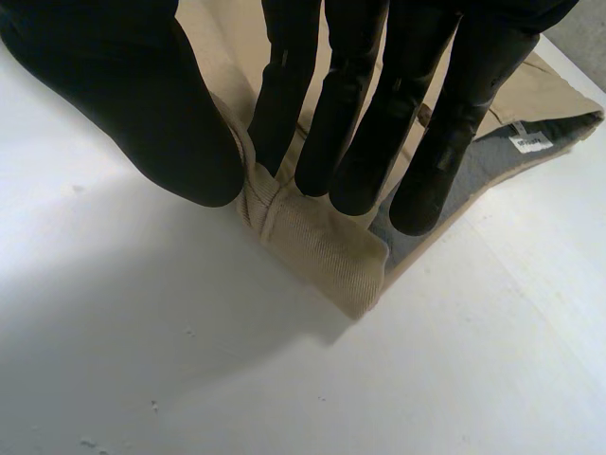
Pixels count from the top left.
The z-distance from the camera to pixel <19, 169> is 15.6 cm.
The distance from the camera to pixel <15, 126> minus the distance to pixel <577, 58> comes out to -41.8 cm.
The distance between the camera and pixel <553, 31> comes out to 59.4 cm.
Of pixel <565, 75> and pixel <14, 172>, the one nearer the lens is pixel <14, 172>.
